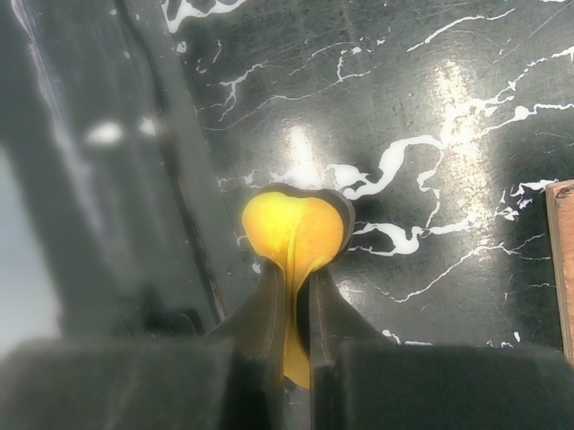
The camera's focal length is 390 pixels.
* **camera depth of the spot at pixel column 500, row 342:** 21.9 cm
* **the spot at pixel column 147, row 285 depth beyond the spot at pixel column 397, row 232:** 5.3 cm
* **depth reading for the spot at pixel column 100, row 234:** 27.8 cm
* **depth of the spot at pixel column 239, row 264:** 25.6 cm
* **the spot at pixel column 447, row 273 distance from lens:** 22.0 cm
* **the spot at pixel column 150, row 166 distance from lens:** 26.3 cm
